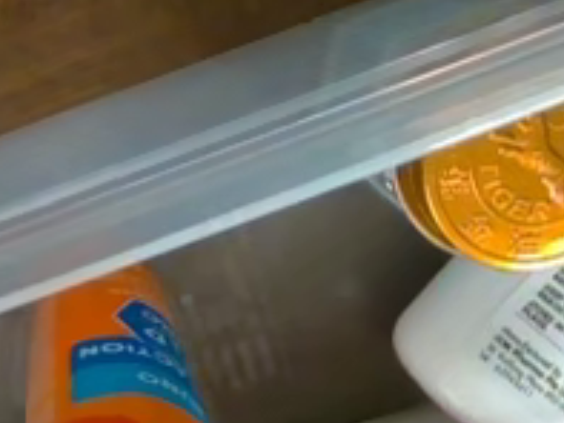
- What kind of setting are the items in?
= They are inside what looks like a translucent plastic bin or drawer.
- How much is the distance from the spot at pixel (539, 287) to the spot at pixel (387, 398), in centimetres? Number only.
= 5.1
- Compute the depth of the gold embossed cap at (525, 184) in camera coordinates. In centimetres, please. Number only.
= 15.7
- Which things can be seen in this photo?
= There is an orange container with a blue label, a jar with a gold embossed lid, a white bottle with printed text, and a translucent plastic rim.
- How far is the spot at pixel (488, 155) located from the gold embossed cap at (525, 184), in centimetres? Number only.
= 0.8
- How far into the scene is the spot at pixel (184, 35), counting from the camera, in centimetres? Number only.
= 18.8
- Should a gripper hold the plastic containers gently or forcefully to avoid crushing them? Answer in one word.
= Gently
